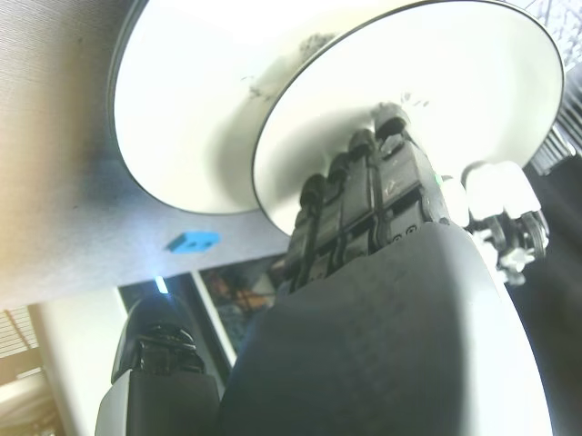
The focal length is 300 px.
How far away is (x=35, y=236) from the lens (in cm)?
16.9

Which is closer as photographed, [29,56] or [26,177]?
[29,56]

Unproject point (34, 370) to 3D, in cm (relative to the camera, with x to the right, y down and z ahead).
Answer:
(-48.6, 24.3, 51.0)

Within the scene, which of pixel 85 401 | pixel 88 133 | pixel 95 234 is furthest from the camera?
pixel 85 401

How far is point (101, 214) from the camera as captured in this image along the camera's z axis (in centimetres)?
18.2

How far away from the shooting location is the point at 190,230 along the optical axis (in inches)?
10.49

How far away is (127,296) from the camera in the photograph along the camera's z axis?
502mm

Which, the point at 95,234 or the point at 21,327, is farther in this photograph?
the point at 21,327

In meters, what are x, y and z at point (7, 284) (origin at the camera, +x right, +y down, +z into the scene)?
(-0.203, 0.035, 0.195)

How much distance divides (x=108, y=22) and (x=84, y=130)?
50 mm

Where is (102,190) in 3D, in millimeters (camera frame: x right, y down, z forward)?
(-115, -23, 163)

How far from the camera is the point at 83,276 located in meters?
0.241

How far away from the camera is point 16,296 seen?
21.4 cm

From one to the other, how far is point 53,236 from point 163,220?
0.066 meters

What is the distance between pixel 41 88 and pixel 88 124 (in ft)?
0.075

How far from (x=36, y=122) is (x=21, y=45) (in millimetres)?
33

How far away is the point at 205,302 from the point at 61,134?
0.511 m

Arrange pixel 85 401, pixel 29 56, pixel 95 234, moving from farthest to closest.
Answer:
pixel 85 401 > pixel 95 234 > pixel 29 56

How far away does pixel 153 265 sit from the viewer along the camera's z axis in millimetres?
293

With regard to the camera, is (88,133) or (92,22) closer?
(92,22)

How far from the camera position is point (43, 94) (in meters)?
0.104

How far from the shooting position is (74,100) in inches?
4.38
